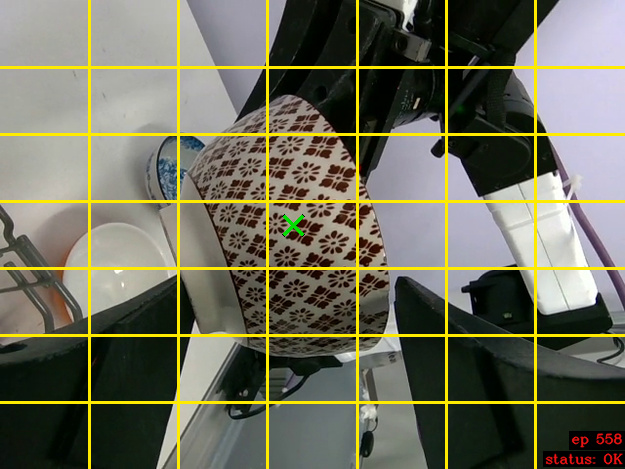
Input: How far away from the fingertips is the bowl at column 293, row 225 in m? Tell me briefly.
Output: 0.038 m.
